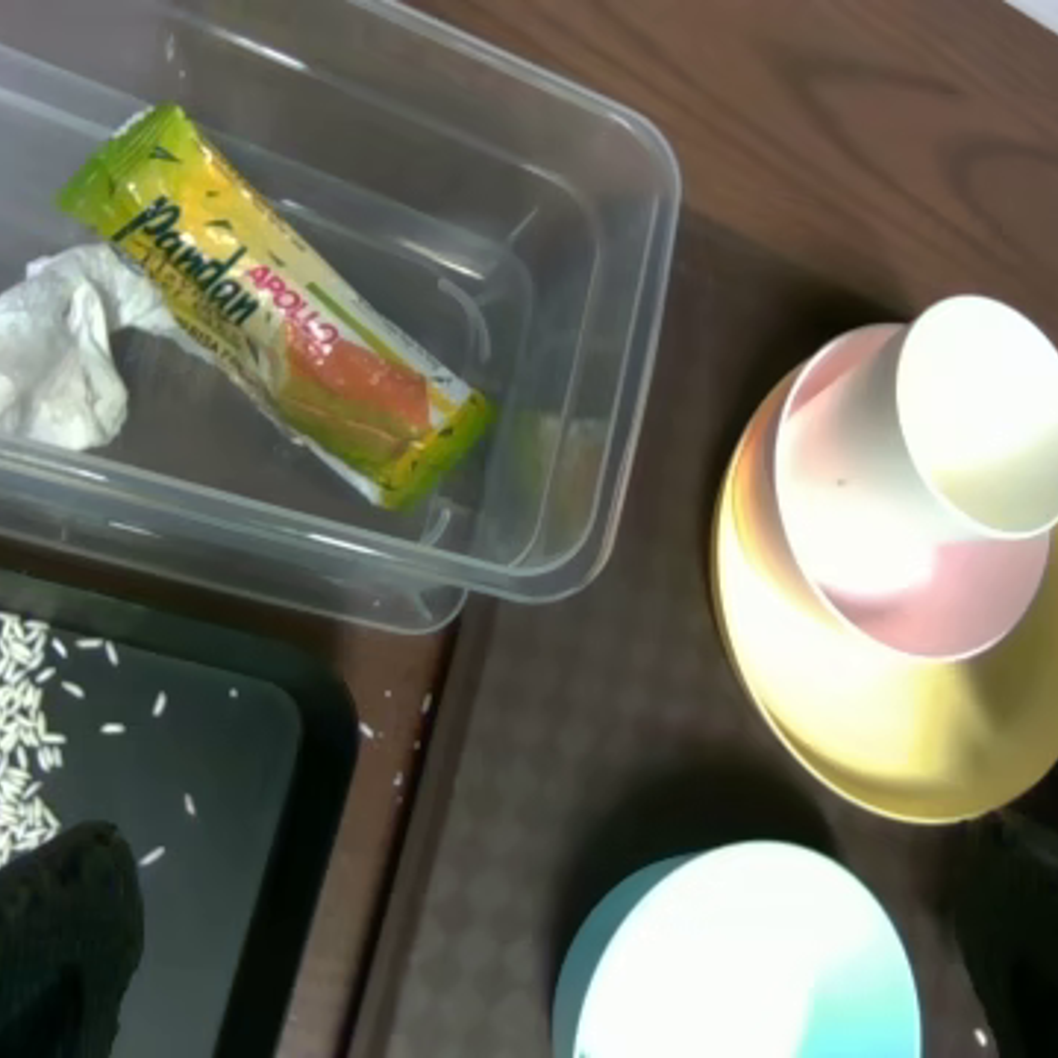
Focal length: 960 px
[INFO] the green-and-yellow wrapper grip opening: 4.4cm
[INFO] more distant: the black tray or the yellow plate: the yellow plate
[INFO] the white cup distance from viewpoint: 29.8cm
